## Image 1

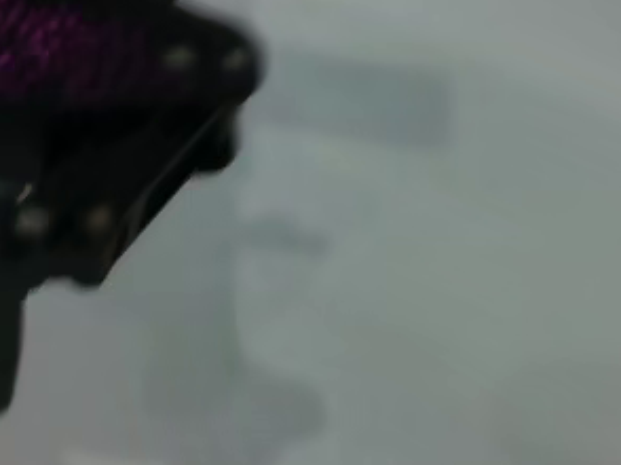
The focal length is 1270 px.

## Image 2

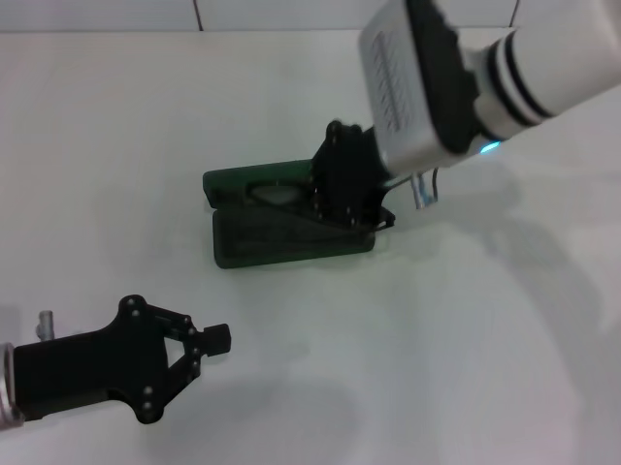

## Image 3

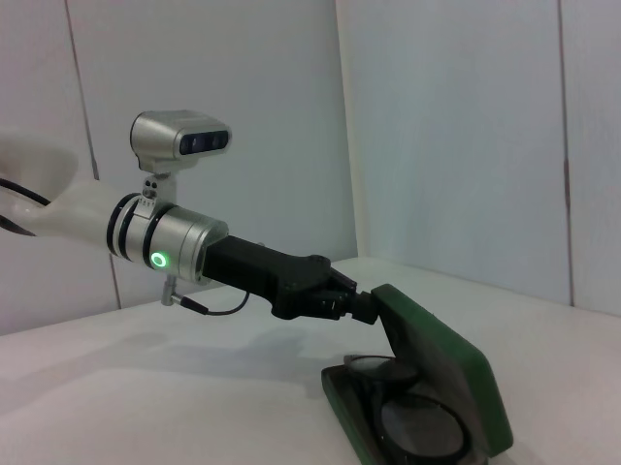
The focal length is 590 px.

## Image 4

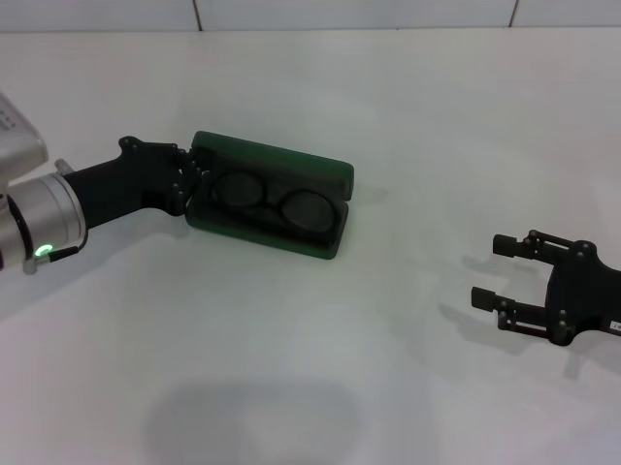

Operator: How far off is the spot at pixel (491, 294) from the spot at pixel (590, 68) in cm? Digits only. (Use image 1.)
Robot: 15.2
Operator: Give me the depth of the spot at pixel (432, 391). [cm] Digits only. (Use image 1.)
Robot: 39.3
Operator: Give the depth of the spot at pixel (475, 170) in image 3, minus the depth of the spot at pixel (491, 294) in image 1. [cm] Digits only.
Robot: 32.2
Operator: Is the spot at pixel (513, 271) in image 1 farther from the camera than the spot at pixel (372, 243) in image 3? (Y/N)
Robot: N
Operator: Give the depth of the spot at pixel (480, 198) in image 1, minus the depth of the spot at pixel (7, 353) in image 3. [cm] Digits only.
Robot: -21.8
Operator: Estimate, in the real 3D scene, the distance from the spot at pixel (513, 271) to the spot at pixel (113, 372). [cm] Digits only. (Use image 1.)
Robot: 14.9
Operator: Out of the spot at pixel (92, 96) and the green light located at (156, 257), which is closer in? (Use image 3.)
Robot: green light located at (156, 257)
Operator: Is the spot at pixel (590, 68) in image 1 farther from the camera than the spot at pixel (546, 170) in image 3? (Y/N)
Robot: N
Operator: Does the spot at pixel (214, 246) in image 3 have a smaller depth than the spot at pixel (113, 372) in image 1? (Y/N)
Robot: N
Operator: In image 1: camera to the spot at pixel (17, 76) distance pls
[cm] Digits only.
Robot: 21.9
